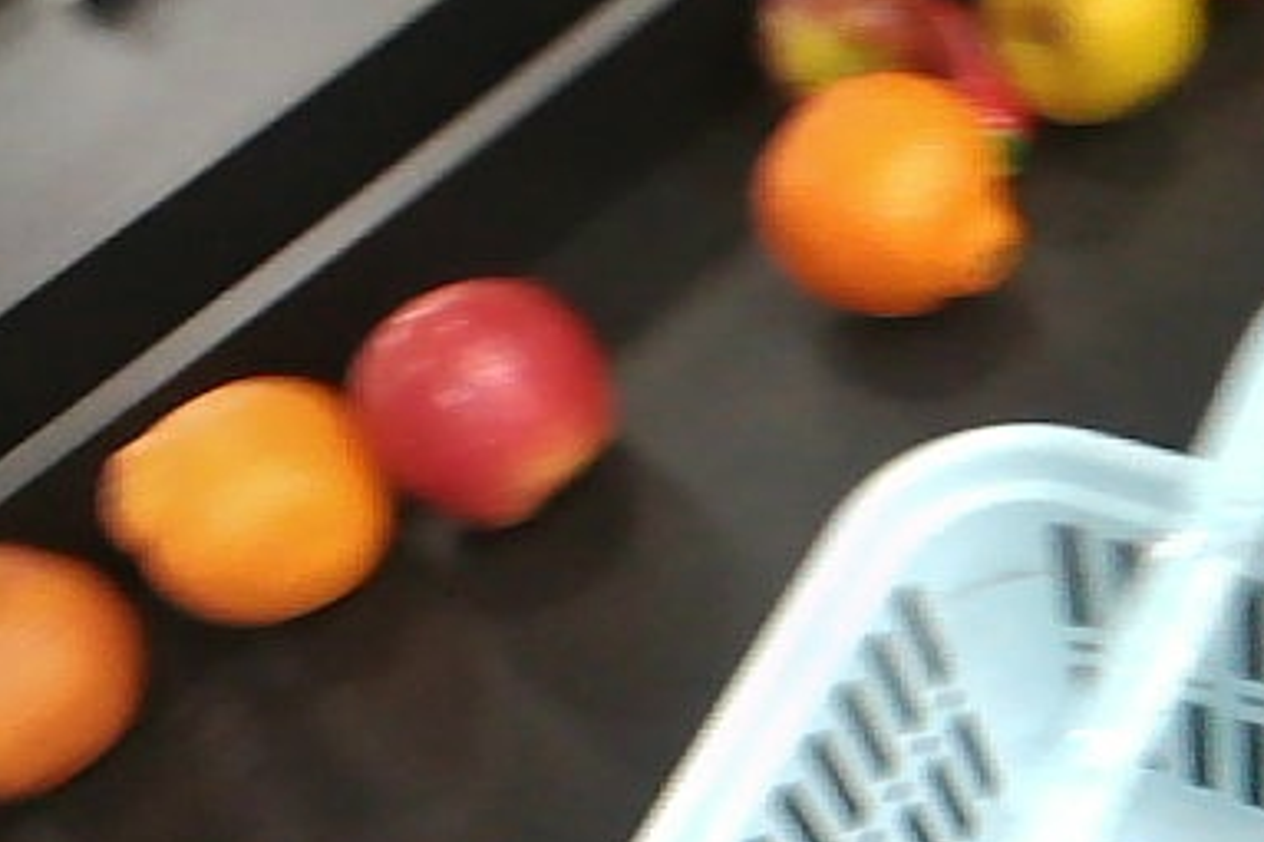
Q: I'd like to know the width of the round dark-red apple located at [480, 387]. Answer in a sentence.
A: Side to side, the width of the round dark-red apple located at [480, 387] is about 0.094 metres.
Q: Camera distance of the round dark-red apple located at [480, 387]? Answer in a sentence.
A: The range from the camera to the round dark-red apple located at [480, 387] is 0.593 metres.
